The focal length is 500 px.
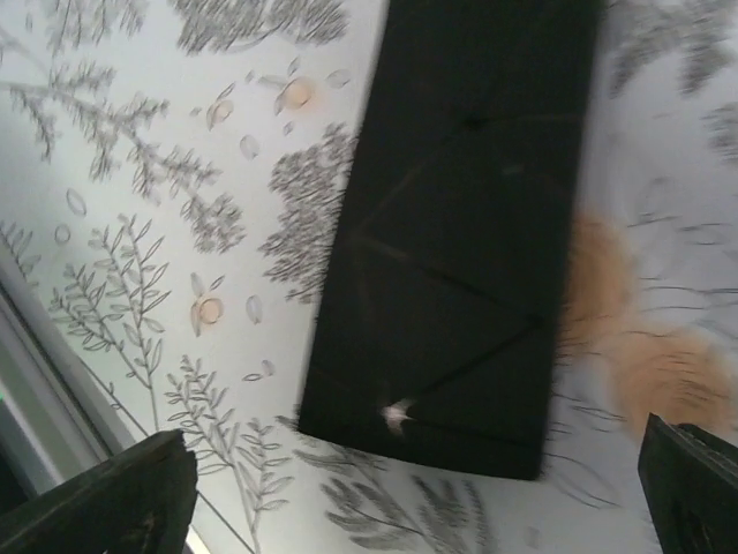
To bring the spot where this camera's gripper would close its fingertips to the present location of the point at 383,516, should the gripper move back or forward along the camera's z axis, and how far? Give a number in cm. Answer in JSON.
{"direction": "forward", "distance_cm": 3.5}

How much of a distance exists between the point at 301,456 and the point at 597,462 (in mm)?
78

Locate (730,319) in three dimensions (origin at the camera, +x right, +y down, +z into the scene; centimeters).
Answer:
(9.0, 1.0, 11.4)

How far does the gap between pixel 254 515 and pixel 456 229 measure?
0.322 feet

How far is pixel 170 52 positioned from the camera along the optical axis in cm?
17.3

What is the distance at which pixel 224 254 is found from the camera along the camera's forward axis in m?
0.155

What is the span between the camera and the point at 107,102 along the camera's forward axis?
176 millimetres

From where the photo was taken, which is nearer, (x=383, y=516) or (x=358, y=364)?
(x=358, y=364)

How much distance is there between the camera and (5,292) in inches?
6.86

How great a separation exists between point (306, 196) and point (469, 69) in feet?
0.212

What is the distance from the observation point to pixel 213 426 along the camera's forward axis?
146 millimetres

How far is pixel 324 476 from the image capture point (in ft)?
0.444

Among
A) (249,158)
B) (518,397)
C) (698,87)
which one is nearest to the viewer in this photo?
(518,397)

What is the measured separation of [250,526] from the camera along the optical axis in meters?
0.139

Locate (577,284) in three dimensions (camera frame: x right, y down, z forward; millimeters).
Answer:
(55, 2, 125)

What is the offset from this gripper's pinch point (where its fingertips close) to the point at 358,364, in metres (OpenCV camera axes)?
(-0.013, -0.016, 0.011)

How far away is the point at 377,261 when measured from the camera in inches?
4.22

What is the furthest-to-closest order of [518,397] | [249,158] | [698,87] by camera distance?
[249,158] > [698,87] > [518,397]

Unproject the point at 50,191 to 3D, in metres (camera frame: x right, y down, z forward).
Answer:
(-0.106, -0.029, 0.176)

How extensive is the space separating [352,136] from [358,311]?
6.5 cm

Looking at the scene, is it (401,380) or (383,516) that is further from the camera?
(383,516)

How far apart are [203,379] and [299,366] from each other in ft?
0.099

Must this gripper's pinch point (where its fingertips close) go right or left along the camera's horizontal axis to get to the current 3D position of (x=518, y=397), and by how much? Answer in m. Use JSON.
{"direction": "right", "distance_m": 0.018}

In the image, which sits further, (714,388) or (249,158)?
(249,158)

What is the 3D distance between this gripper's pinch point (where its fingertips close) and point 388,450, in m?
0.010

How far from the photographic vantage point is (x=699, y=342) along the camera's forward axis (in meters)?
0.115

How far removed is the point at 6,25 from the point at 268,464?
0.186m
